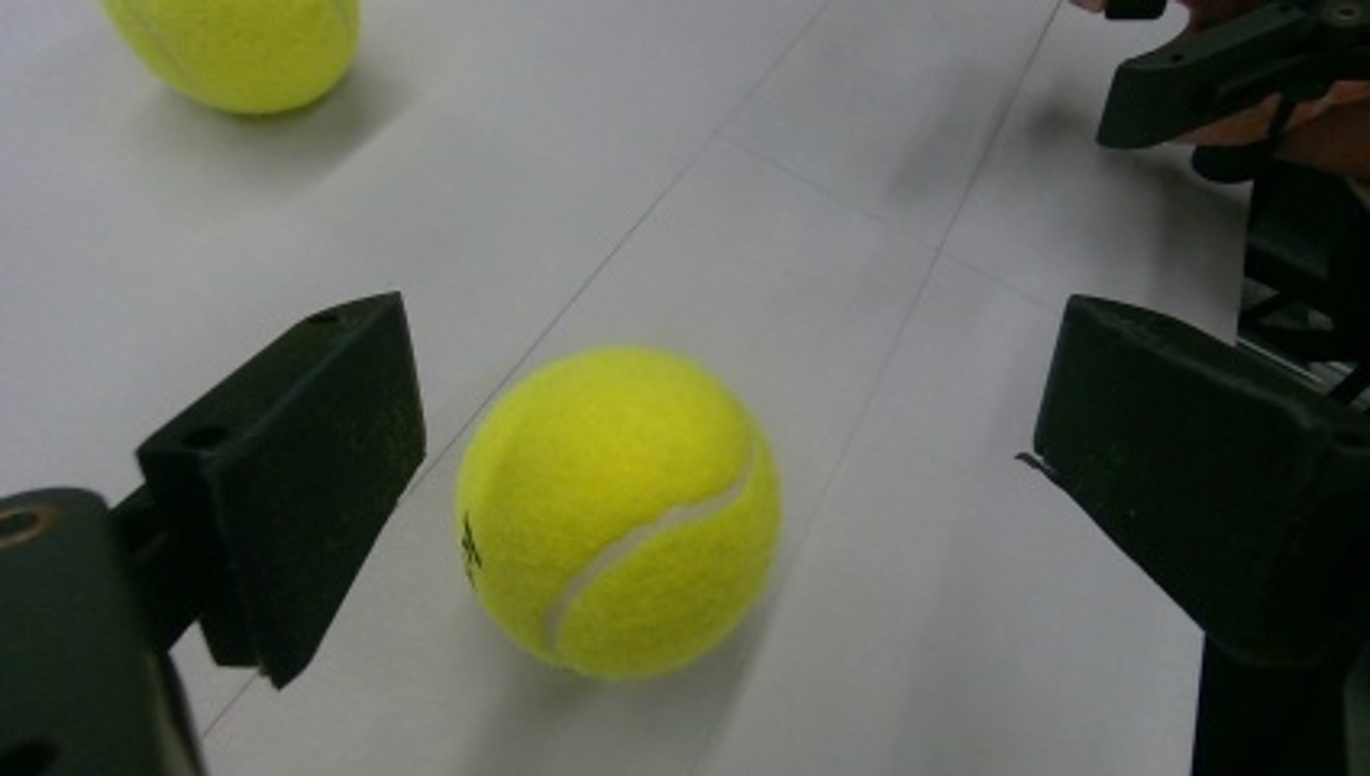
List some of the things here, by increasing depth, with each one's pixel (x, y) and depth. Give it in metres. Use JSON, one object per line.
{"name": "yellow tennis ball", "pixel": [618, 509], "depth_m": 0.118}
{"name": "yellow tennis ball", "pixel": [234, 56], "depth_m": 0.193}

